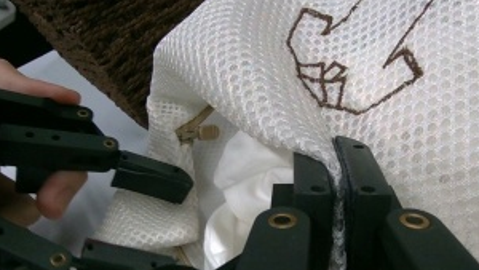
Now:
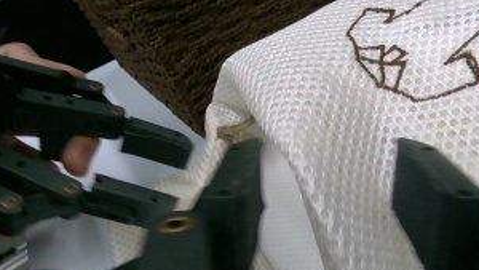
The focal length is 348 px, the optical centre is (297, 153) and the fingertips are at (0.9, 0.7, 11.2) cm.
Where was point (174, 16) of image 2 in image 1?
out of view
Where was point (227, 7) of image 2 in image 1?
out of view
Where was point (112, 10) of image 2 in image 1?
out of view
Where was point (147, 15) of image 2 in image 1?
out of view
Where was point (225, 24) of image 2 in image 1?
[160, 4]
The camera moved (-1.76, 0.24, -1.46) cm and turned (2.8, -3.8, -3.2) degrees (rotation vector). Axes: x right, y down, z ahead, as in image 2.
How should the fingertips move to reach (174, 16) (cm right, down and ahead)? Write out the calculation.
In image 1: out of view, so can't triangulate
Depth ≈ 22.9 cm
Right of the camera = (x - centre x) × depth / focal length = (174 - 297) × 22.9 / 348 = -8.1 cm
Down from the camera = (y - centre y) × depth / focal length = (16 - 153) × 22.9 / 348 = -9.0 cm
From the fingertips = (right, down, depth) - fingertips = (-8.1, -9.0, 22.9) - (0.9, 0.7, 11.2) = (-9.0, -9.7, 11.7) cm
Is that point where the fingertips would close? no
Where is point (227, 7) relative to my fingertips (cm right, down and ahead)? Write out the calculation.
In image 1: out of view, so can't triangulate
Depth ≈ 24.8 cm
Right of the camera = (x - centre x) × depth / focal length = (227 - 297) × 24.8 / 348 = -5.0 cm
Down from the camera = (y - centre y) × depth / focal length = (7 - 153) × 24.8 / 348 = -10.4 cm
From the fingertips = (right, down, depth) - fingertips = (-5.0, -10.4, 24.8) - (0.9, 0.7, 11.2) = (-5.9, -11.1, 13.6) cm
Is that point where the fingertips would close? no
